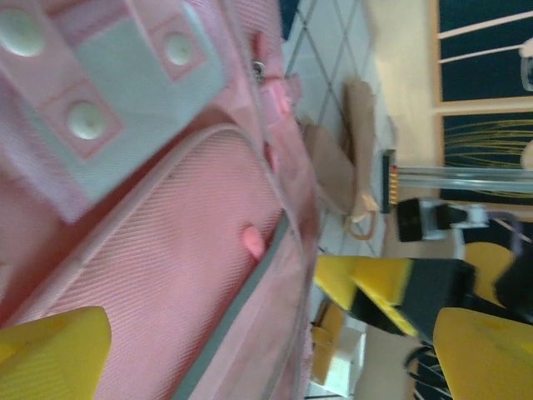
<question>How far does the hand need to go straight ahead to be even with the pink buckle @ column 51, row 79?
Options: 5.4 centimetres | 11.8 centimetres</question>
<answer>5.4 centimetres</answer>
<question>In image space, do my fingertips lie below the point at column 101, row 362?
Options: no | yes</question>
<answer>no</answer>
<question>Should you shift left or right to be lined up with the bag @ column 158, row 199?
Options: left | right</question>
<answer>left</answer>
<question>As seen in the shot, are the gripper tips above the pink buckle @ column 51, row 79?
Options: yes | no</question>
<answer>no</answer>
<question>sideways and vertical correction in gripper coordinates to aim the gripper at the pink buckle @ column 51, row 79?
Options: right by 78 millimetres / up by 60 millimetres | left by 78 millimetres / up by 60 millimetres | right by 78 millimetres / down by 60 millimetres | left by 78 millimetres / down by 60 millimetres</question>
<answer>left by 78 millimetres / up by 60 millimetres</answer>
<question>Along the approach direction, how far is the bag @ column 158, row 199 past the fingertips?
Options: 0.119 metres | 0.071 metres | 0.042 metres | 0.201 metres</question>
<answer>0.071 metres</answer>
